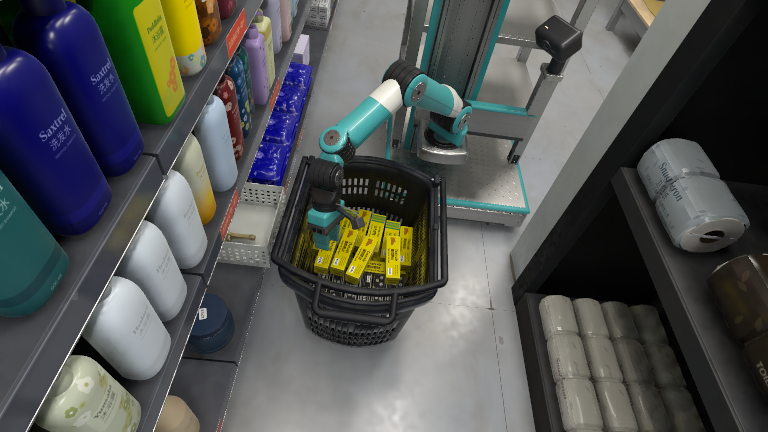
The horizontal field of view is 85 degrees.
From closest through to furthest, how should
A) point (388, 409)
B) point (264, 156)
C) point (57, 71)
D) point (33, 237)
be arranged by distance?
point (33, 237) < point (57, 71) < point (388, 409) < point (264, 156)

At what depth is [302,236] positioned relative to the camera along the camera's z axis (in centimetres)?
115.5

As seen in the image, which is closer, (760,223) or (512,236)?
(760,223)

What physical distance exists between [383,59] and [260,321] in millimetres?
1668

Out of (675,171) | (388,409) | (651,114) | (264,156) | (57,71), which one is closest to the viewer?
(57,71)

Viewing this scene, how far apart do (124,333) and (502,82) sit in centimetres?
151.7

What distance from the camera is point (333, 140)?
37.95 inches

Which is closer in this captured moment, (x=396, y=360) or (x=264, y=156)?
(x=396, y=360)

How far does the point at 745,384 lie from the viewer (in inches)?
25.53

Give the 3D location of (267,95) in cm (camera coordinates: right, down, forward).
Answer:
(-30.7, -31.7, 111.3)

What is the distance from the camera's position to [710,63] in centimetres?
76.2

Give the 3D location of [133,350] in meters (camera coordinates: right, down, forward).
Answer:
(-0.339, 0.182, 0.573)

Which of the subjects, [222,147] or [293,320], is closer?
[222,147]

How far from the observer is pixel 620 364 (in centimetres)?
119.2

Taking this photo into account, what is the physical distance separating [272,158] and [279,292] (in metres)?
0.45

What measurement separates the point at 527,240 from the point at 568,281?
0.619 ft

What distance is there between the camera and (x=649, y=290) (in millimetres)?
1445

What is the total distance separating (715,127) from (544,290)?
0.73 meters

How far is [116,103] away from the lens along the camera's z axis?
1.554ft

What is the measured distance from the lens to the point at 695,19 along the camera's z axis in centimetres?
81.0

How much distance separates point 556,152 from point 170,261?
1853 millimetres

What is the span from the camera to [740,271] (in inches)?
26.76

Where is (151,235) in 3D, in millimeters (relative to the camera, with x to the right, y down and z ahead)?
(-328, 28, 597)
